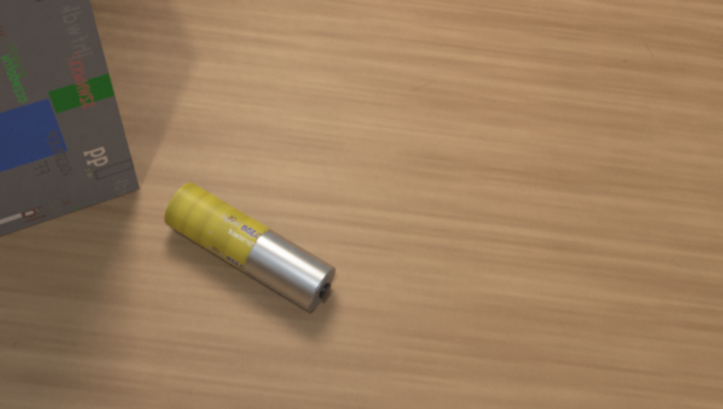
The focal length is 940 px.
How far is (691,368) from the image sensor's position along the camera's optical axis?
0.268 metres

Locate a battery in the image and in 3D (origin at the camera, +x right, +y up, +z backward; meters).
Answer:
(250, 245), at (-0.031, -0.011, -0.262)

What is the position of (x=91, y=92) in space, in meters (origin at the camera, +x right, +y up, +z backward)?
(-0.068, 0.028, -0.237)

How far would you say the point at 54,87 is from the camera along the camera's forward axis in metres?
0.230

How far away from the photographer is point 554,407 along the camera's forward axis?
26.0 cm

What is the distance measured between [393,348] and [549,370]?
0.044m

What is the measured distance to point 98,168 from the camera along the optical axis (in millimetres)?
266

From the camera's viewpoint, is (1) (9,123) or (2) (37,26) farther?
(1) (9,123)

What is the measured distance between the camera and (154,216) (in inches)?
11.03

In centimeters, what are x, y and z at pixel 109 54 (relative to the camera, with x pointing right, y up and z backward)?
(-8.2, 4.9, -30.8)

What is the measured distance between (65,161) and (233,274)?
56 millimetres

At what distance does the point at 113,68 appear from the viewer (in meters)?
0.306

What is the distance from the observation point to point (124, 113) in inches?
11.71

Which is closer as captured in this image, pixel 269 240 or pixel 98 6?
pixel 269 240

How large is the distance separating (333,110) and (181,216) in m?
0.065

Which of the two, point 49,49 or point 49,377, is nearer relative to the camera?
point 49,49

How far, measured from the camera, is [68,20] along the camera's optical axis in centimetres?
21.3

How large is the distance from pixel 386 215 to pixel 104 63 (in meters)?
0.097
